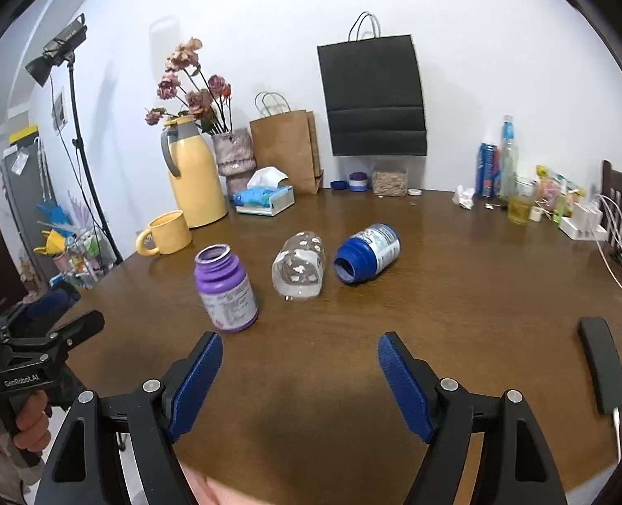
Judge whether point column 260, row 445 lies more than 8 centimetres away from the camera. yes
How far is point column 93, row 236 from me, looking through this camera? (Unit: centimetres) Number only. 129.6
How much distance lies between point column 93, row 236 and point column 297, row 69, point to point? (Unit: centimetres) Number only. 169.9
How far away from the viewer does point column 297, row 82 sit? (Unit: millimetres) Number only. 656
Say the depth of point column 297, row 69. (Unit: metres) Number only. 0.630
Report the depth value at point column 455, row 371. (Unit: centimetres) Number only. 20.3
